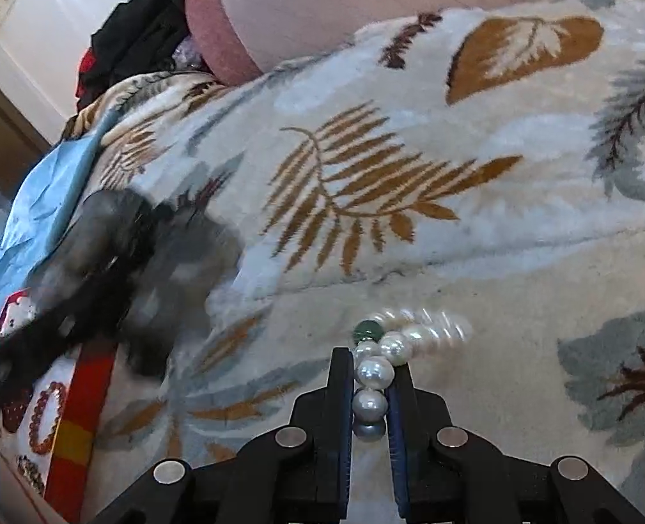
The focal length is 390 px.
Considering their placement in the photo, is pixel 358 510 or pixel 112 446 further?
pixel 112 446

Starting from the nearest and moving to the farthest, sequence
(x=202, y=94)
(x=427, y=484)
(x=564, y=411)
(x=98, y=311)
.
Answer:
(x=427, y=484)
(x=564, y=411)
(x=98, y=311)
(x=202, y=94)

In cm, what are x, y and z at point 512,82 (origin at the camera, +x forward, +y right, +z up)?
(22.4, 12.7, 12.3)

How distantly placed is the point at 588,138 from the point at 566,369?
132mm

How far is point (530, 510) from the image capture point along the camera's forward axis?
6.0 centimetres

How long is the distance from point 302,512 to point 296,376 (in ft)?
0.379

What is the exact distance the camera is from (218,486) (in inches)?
2.80

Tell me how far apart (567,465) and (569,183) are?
15.1cm

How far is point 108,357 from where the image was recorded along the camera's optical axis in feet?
0.826

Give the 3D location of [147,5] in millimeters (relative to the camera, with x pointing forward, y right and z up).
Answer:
(564, -340, 470)

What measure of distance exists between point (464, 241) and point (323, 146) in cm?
14.3

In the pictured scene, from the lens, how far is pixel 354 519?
132 mm

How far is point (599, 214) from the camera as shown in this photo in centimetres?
14.9

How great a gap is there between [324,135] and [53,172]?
60.7 cm

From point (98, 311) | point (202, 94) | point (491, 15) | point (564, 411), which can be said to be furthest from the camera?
point (202, 94)

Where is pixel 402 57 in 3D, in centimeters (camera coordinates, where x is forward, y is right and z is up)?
(30.9, 6.7, 18.1)

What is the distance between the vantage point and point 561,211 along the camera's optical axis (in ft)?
0.526

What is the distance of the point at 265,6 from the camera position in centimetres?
41.6

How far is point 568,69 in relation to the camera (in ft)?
0.681

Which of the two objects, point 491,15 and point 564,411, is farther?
point 491,15

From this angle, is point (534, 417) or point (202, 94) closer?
point (534, 417)

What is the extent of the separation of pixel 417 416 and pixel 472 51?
28.8 centimetres

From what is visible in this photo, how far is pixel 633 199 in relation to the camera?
0.467ft
